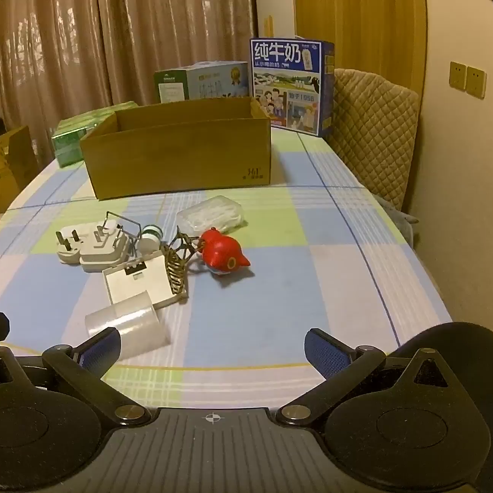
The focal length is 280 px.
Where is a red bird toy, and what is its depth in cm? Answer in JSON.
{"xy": [222, 254], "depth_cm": 31.3}
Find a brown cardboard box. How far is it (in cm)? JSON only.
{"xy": [197, 144], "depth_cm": 44.6}
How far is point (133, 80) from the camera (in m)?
1.39
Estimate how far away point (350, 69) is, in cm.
65.7
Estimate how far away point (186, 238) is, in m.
0.34
